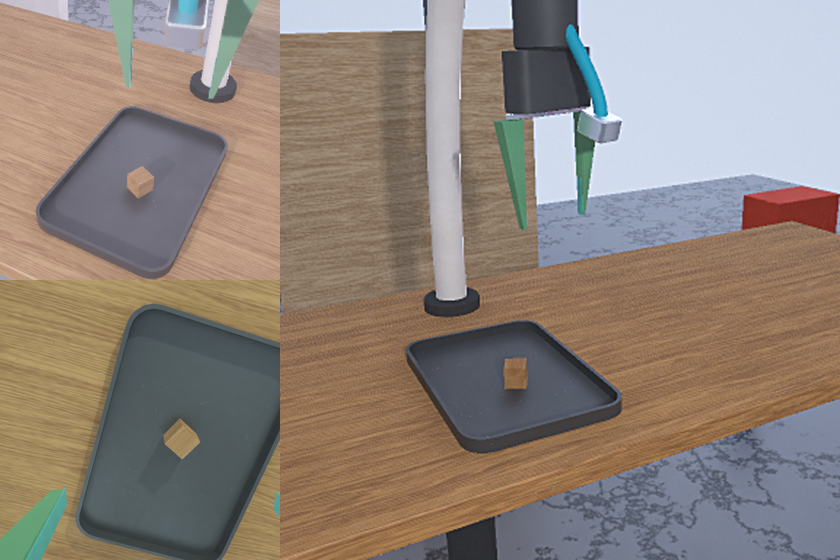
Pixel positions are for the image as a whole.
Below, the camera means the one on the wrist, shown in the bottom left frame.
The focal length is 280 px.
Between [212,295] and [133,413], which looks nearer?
[212,295]

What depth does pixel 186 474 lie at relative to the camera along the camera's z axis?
0.341m

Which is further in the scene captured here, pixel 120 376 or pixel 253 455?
pixel 253 455

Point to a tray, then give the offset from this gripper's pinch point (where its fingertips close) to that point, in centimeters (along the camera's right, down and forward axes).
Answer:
[217, 403], offset (7.5, -4.9, 20.4)

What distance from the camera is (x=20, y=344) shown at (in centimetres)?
30.6

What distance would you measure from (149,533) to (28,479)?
0.169 metres

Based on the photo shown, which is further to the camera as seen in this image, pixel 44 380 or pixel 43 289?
pixel 44 380

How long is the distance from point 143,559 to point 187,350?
281mm

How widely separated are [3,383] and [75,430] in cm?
9.5

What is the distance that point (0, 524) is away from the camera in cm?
37.5

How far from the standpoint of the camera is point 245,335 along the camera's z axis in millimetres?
278

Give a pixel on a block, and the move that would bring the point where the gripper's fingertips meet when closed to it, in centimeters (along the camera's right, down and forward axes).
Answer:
[181,438], offset (3.2, -1.1, 18.7)

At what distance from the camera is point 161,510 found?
14.05 inches

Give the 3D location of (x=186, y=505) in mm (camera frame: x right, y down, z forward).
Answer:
(59, 108, 353)

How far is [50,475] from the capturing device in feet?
1.153

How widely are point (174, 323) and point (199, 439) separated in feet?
0.435

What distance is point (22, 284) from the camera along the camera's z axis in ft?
0.946

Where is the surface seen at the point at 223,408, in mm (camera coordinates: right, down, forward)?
(94, -13, 315)

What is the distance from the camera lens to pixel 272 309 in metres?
0.286
